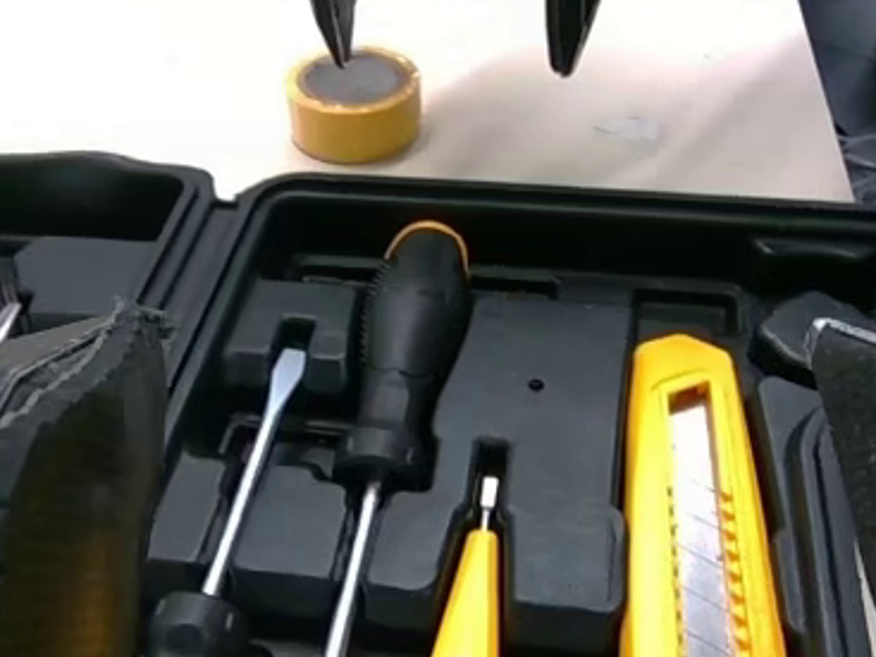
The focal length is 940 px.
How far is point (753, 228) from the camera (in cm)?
23.3
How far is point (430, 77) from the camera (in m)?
0.347
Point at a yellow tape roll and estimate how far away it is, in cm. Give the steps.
Location: (359, 108)
Edge pixels: (290, 106), (418, 106)
Apparent size = 418 - 290 = 128 px
Real size ≈ 4.2 cm
Depth = focal length · real size / apparent size = 940 · 4.2 / 128 = 30.8 cm
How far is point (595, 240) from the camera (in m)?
0.239
